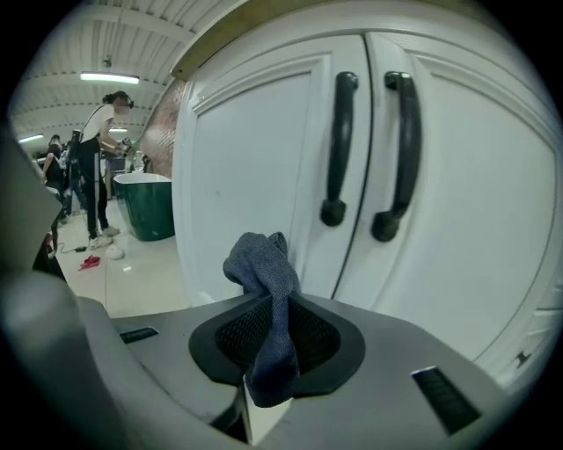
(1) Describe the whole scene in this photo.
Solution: A gripper holds a piece of fabric in front of a closed cabinet with two doors. To the left, a few people stand in a bright room with a shiny floor, a large tub-like container and ceiling lights.
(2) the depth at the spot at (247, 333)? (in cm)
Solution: 6.6
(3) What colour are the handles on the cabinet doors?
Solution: Black
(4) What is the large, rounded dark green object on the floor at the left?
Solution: A tub, possibly a bathtub
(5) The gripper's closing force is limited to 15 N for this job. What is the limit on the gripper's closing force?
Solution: 15 N
